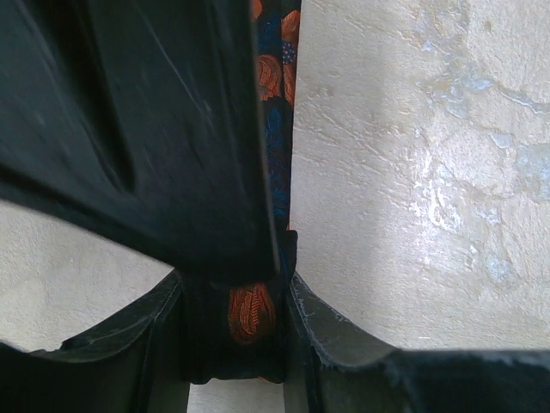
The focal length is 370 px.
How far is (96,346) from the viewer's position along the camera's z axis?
6.8 centimetres

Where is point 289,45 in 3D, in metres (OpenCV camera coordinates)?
(0.006, -0.067, 0.155)

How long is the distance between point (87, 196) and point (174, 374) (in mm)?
55

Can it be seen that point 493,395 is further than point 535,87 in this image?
No

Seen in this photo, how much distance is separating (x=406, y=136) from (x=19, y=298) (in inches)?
7.25

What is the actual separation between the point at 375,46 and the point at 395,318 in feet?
0.385

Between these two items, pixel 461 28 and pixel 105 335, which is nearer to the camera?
pixel 105 335

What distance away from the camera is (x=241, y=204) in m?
0.069

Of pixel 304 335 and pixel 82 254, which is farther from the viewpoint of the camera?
pixel 82 254

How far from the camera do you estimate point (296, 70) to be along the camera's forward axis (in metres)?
0.163

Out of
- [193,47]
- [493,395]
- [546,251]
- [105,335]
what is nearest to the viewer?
[493,395]

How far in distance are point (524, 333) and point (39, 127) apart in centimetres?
17.6

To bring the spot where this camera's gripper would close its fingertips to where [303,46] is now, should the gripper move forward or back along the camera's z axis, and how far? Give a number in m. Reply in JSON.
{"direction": "forward", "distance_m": 0.020}

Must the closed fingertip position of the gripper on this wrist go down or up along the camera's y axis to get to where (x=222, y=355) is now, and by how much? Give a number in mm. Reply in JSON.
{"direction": "down", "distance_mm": 22}

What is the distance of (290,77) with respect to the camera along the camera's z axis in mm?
155

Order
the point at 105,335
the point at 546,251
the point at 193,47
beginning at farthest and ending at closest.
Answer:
the point at 546,251
the point at 105,335
the point at 193,47

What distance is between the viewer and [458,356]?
3.4cm

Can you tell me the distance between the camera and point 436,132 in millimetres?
161

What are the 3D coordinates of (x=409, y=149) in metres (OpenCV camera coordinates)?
(0.057, -0.024, 0.160)

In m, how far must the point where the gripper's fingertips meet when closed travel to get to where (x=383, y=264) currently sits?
0.060

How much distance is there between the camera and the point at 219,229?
72 mm

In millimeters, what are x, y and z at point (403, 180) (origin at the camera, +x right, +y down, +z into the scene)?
(54, -11, 159)

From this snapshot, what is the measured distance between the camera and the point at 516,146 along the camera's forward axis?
0.159 m

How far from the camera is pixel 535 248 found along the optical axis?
0.154 metres

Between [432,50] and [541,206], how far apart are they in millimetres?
80

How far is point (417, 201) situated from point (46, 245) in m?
0.163

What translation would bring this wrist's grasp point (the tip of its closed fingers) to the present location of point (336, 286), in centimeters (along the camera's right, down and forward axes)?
(4.0, 0.8, 0.7)
